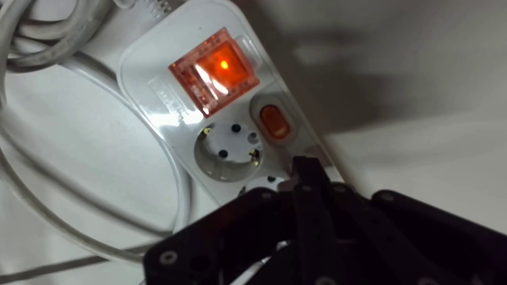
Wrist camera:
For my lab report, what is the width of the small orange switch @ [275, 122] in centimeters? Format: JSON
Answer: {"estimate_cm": 1.2}
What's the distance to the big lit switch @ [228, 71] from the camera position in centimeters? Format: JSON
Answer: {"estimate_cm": 14.8}
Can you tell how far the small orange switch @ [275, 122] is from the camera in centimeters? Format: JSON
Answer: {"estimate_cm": 16.1}
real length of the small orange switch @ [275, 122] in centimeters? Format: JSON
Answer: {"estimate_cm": 2.2}
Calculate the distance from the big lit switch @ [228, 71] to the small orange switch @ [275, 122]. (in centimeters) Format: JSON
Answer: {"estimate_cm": 3.7}
